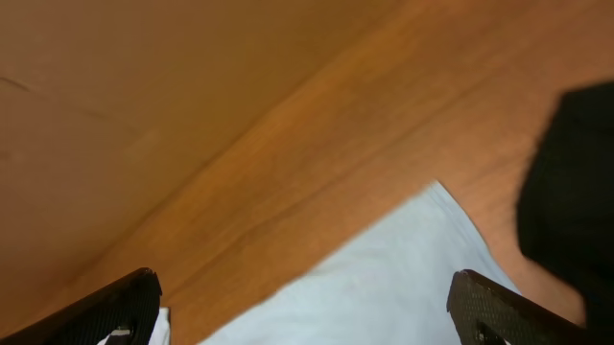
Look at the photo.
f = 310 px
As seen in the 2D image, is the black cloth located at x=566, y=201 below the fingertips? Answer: No.
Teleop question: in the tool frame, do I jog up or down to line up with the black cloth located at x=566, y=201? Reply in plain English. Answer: In the gripper frame, pointing straight at the black cloth located at x=566, y=201 requires the gripper to move down.
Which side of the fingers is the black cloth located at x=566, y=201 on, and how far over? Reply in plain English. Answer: The off-center distance of the black cloth from the gripper centerline is 217 mm to the right.
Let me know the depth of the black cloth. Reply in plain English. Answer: The black cloth is at a depth of 256 mm.
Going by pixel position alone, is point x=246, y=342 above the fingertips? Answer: No.
